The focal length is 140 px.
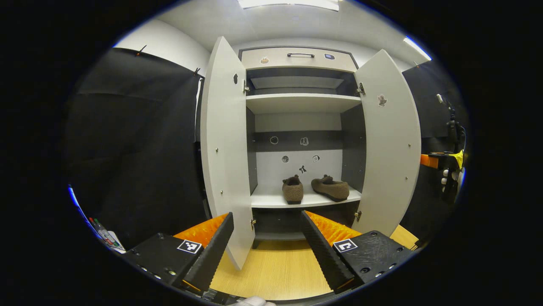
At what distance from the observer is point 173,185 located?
0.761m

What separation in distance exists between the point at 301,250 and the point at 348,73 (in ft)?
3.072

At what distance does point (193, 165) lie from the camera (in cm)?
98.1

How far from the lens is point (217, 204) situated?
238mm

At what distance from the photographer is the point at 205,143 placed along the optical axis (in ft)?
0.714

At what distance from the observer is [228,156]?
31.4 centimetres

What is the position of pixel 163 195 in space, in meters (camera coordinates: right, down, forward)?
(-0.714, 0.312, 0.656)

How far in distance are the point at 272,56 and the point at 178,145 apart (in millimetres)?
876

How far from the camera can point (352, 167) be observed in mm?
564

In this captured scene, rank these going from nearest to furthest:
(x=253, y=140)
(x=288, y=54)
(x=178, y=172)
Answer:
(x=288, y=54) → (x=253, y=140) → (x=178, y=172)

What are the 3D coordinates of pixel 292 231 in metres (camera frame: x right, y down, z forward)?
(0.097, 0.387, 0.504)

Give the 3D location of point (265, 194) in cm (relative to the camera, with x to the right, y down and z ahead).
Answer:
(-2.1, 20.2, 58.6)

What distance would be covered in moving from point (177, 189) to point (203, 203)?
0.351m

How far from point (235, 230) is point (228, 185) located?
0.149 meters

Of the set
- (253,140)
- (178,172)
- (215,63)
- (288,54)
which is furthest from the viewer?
(178,172)

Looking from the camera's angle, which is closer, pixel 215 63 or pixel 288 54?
pixel 215 63

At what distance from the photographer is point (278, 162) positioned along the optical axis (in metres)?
0.735

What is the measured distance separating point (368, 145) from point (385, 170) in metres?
0.143

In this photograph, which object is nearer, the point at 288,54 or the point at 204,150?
the point at 204,150

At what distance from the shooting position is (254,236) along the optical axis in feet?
1.561

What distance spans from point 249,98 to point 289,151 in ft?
1.279

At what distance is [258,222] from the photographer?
59.3cm

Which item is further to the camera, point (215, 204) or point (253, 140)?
point (253, 140)
